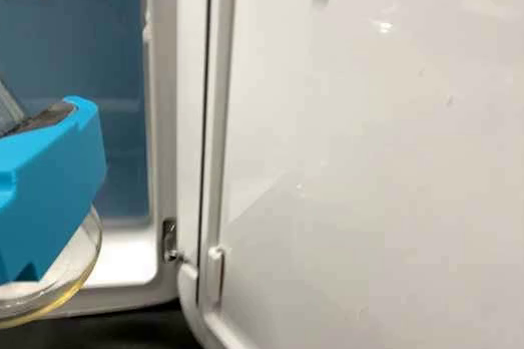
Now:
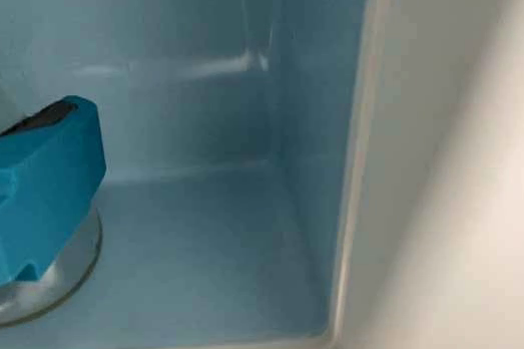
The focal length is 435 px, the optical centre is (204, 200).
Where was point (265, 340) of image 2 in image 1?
[118, 218]
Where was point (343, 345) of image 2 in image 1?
[152, 216]
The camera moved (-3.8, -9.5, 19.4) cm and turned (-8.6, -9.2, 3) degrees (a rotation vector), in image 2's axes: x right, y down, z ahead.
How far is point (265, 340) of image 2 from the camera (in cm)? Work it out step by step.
Same point in image 1: (118, 218)
Lens distortion: small
With the camera's turn undone = (118, 218) rotated by (8.6, 9.2, -3) degrees = (188, 155)
Shift in y = 155 - 340 = -185 px
Pixels from centre = 155 - 200 = -45 px
Depth = (focal length * move down - pixels from centre * move ahead) / shift = (435 * (-9.5) - (-45) * 19.4) / (-185) = (-4132.5 - (-873)) / (-185) = -3259.5 / (-185) = 17.6 cm
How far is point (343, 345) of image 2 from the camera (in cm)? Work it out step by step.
Same point in image 1: (152, 216)
Lens distortion: small
With the camera's turn undone = (152, 216) rotated by (8.6, 9.2, -3) degrees = (221, 151)
Shift in y = 151 - 345 = -194 px
Pixels from centre = 151 - 200 = -49 px
Depth = (focal length * move down - pixels from centre * move ahead) / shift = (435 * (-9.5) - (-49) * 19.4) / (-194) = (-4132.5 - (-950.6)) / (-194) = -3181.9 / (-194) = 16.4 cm
